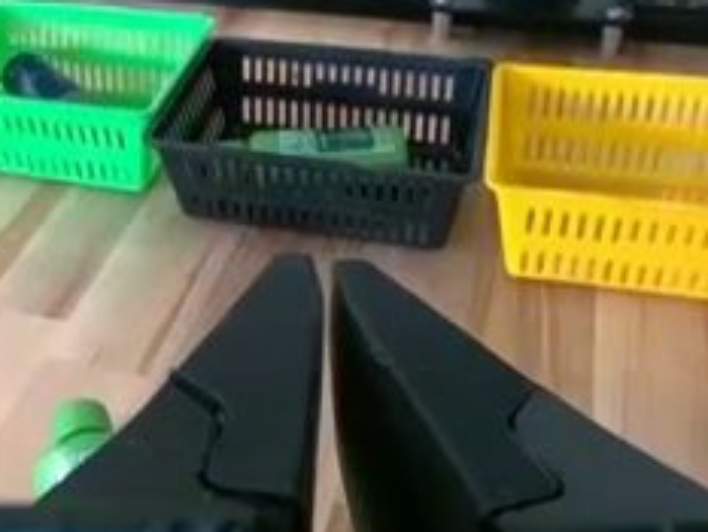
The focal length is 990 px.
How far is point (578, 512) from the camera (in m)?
0.06
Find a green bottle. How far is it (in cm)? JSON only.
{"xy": [86, 411], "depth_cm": 37.2}
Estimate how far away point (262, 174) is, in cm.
46.8
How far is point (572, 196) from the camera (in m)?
0.41
